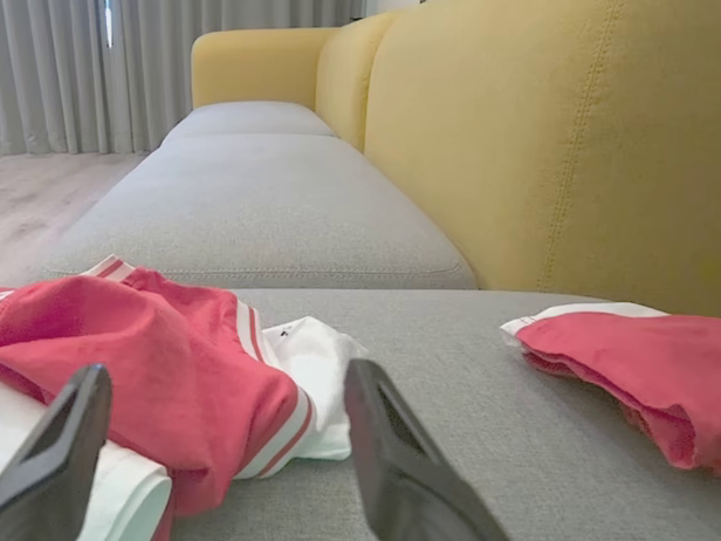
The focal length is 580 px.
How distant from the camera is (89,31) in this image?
338.0cm

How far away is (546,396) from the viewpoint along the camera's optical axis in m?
0.364

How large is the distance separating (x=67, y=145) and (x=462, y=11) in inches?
130.15

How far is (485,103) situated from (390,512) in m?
0.792

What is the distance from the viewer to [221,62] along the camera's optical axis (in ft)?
9.060

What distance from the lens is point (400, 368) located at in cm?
37.3

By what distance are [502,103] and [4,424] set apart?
701 mm

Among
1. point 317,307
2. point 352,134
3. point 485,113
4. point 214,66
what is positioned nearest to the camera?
point 317,307

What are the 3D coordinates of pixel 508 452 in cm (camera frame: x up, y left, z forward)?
(-9.2, -7.3, 30.6)

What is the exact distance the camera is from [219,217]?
0.760 meters

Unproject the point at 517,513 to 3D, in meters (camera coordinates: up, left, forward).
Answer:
(-0.108, -0.069, 0.266)

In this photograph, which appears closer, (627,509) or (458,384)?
(627,509)

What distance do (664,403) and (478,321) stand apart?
7.36 inches

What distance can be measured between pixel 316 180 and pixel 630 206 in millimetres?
485

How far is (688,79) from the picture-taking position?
2.065ft

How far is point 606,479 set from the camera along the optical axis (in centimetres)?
29.7

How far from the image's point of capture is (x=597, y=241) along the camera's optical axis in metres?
0.675

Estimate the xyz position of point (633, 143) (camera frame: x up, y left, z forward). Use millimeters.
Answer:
(119, -255, 642)

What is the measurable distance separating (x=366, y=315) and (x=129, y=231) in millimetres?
400

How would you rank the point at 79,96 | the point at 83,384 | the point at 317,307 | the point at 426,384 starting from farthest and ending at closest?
the point at 79,96 → the point at 317,307 → the point at 426,384 → the point at 83,384

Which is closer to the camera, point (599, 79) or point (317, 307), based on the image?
point (317, 307)

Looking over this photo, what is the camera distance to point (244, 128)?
1.801 m
